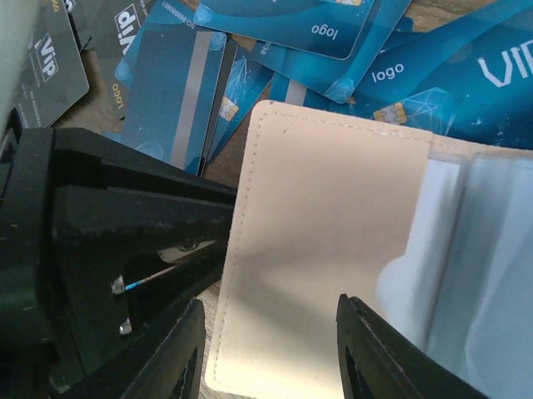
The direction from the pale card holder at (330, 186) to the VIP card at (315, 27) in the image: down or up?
up
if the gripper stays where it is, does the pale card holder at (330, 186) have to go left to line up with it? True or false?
true
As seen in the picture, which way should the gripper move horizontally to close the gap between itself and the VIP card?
right
